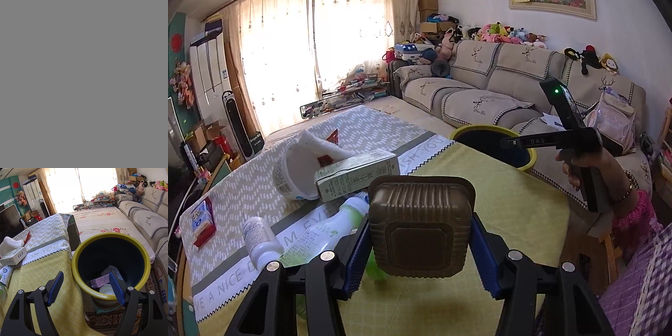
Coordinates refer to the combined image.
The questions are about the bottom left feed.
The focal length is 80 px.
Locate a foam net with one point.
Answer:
(112, 270)

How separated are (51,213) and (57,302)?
116.60 inches

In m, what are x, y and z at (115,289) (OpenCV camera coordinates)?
(0.040, 0.047, 0.087)

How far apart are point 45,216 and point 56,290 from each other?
2676mm

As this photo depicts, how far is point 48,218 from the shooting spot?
1.316 feet

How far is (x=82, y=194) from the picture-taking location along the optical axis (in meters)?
2.178

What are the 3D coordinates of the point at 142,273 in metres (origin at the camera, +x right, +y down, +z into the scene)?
(0.167, 0.063, 0.177)

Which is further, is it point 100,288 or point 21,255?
point 100,288

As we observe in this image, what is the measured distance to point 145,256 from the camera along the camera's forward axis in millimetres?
191

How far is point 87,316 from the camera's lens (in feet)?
1.978

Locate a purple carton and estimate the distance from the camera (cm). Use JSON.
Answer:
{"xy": [99, 281], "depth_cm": 32.2}

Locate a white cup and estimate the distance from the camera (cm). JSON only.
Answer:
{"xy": [106, 290], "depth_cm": 31.4}

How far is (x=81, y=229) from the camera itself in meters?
1.327

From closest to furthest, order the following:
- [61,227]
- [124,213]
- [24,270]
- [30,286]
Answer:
[30,286], [24,270], [61,227], [124,213]

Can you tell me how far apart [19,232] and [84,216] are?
1.760 m

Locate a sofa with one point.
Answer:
[158, 219]

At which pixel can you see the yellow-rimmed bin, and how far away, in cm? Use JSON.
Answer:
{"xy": [147, 261], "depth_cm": 17.3}

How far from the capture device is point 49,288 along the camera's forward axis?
0.082 metres

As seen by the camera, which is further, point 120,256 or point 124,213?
point 124,213

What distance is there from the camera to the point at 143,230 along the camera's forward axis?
832mm

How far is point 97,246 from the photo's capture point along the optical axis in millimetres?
309

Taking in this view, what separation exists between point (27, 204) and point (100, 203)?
2414 mm
